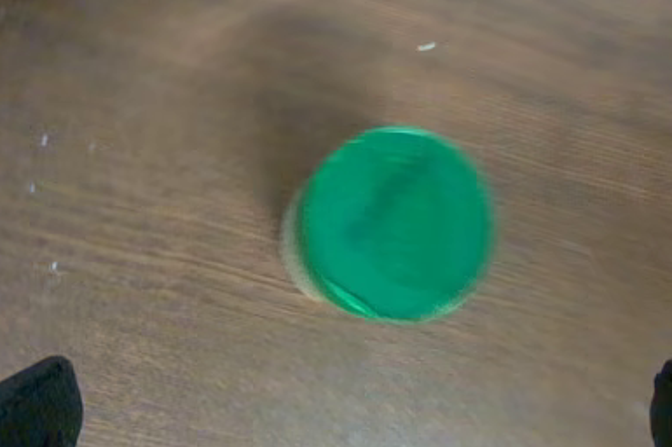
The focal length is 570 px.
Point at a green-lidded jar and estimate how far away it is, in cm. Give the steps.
Pixel: (390, 213)
Edge pixels: (386, 128), (386, 318)
Size in the image = 318 - 128 = 190 px
Actual size: about 6.4 cm
Distance = focal length * actual size / size in the image = 570 * 6.4 / 190 = 19.2 cm
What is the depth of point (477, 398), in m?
0.27
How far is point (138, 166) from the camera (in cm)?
25.2
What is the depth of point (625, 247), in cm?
30.4
